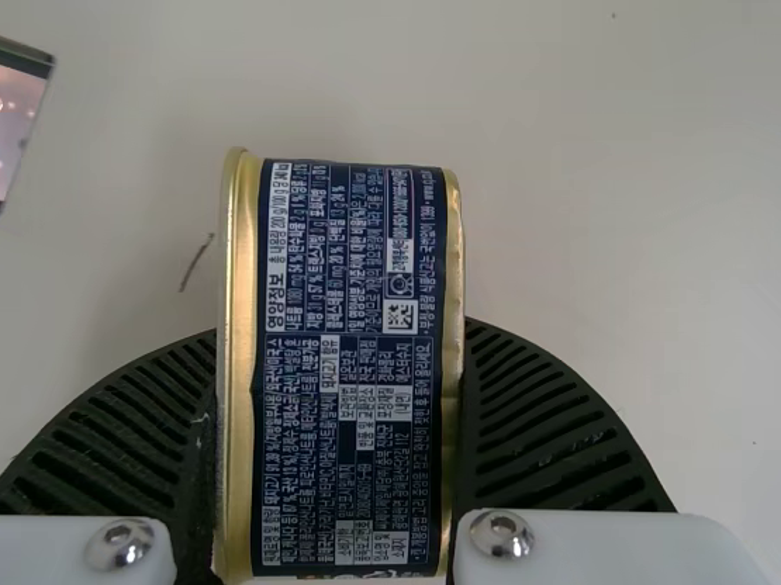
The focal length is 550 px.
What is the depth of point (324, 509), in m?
0.11
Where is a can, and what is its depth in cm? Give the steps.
Position in the image: (342, 338)
Opposite edges: (334, 577), (345, 163)
Size in pixels = sqrt((345 - 334)^2 + (577 - 163)^2) = 414 px
Real size: about 8.1 cm
Distance = focal length * real size / size in pixels = 550 * 8.1 / 414 = 10.8 cm
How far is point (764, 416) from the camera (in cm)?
20.9
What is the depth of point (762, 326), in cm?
21.0
